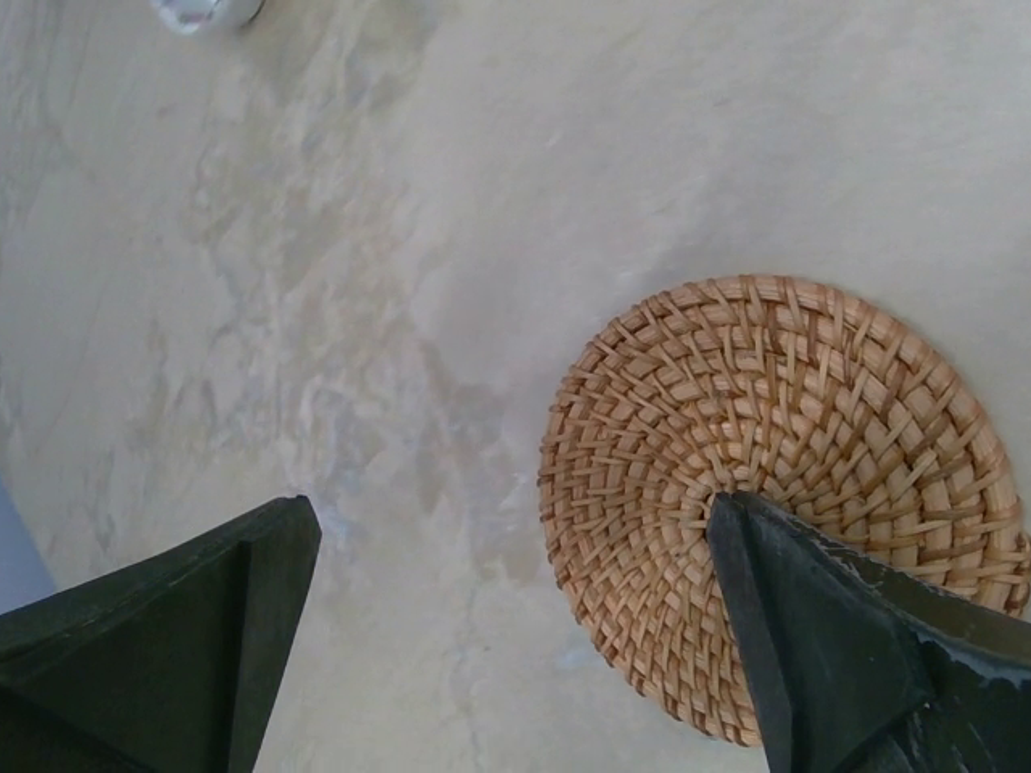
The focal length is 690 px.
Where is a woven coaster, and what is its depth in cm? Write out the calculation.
Position in the image: (754, 387)
Edge pixels: (563, 590), (966, 391)
Apparent span = sqrt((966 - 563)**2 + (590 - 391)**2) = 449 px
Real span ~ 10.4 cm
Depth = focal length * real span / apparent span = 690 * 10.4 / 449 = 16.0 cm
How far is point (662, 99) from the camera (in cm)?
15.3
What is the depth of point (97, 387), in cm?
32.6
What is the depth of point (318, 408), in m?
0.23
